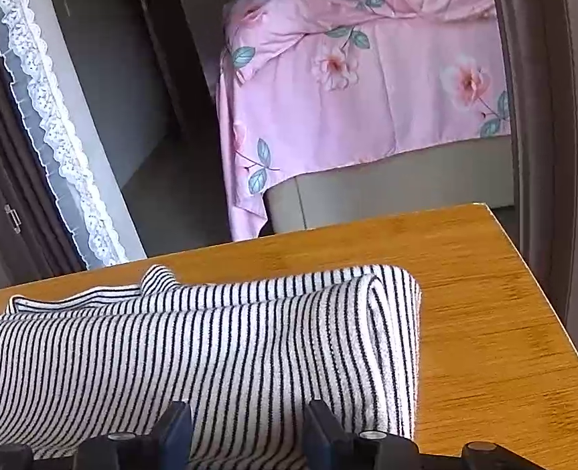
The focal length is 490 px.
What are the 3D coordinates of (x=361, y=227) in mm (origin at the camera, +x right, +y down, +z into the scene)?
(47, -5, 322)

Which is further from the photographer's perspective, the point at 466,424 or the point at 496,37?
the point at 496,37

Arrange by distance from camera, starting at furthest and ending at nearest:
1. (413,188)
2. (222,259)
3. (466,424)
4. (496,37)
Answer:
(413,188) → (496,37) → (222,259) → (466,424)

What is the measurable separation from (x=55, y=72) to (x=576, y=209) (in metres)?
0.80

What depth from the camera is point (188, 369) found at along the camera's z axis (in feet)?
0.56

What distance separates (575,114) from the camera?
1.646 ft

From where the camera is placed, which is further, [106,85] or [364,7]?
[106,85]

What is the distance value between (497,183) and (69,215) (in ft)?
3.26

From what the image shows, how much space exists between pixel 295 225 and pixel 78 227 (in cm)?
58.7

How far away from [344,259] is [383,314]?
0.12m

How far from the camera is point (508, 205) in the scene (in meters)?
1.23

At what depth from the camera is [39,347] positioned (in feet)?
0.63

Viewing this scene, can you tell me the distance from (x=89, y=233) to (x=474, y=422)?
2.582 feet

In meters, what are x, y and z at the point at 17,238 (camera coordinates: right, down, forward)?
(-0.391, -0.003, 0.648)

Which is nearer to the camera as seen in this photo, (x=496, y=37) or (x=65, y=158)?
(x=65, y=158)

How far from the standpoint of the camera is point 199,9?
11.416ft

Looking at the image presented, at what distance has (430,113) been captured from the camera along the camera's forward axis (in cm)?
110.0

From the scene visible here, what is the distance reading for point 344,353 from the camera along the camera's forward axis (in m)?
0.17

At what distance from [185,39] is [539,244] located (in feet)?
10.25

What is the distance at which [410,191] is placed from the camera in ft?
3.97

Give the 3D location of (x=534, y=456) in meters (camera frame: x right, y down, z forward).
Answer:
(0.089, 0.074, 0.148)

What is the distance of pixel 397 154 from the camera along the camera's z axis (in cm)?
115.6

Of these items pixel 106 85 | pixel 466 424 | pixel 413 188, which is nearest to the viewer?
pixel 466 424
